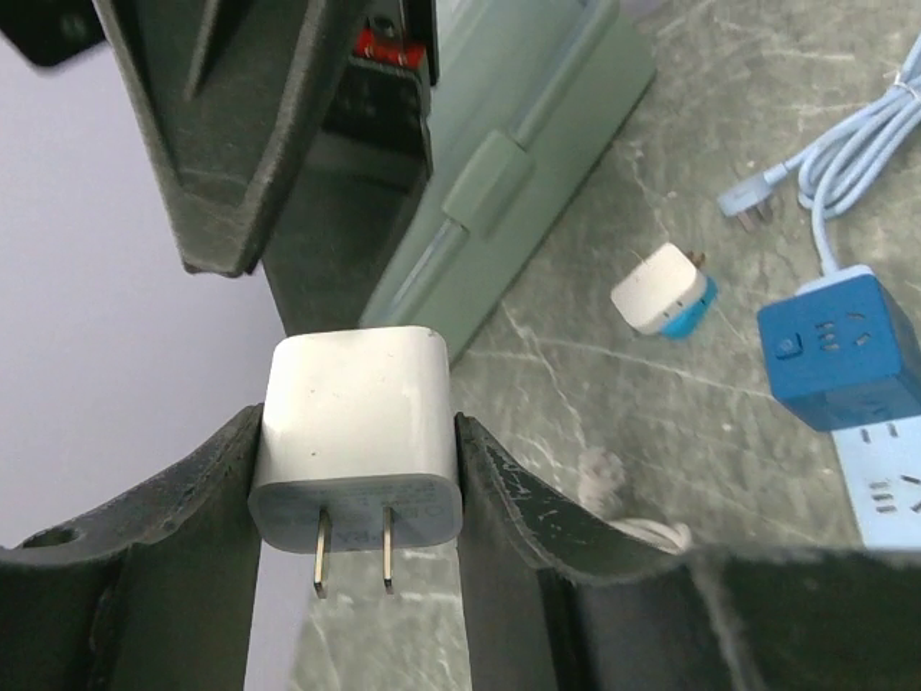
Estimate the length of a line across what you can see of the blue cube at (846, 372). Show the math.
Physical size ≈ 8.0 cm
Edge pixels: (818, 287), (864, 424)
Apparent size = √((864 − 818)² + (424 − 287)²) = 145 px
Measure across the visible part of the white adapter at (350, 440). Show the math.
Physical size ≈ 4.8 cm
Edge pixels: (341, 331), (359, 549)
Apparent size = √((359 − 341)² + (549 − 331)²) = 219 px
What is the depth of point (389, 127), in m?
0.193
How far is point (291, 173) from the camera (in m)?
0.116
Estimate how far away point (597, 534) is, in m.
0.078
